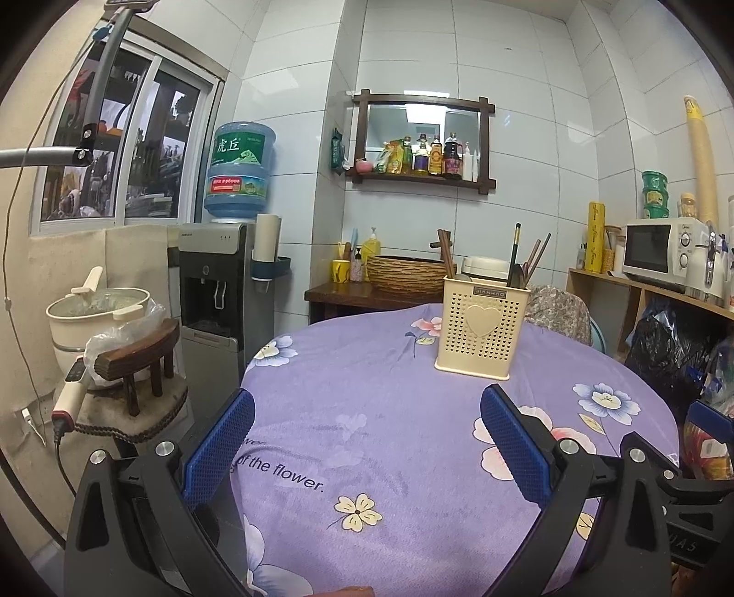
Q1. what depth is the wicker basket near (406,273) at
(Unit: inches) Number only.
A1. 40.6

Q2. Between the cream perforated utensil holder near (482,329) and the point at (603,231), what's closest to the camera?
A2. cream perforated utensil holder near (482,329)

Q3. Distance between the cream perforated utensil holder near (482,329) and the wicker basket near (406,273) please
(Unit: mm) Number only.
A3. 630

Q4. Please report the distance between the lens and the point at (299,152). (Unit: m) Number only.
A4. 1.035

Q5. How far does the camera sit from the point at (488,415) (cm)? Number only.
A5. 10.3

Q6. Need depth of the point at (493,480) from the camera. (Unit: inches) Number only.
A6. 8.5

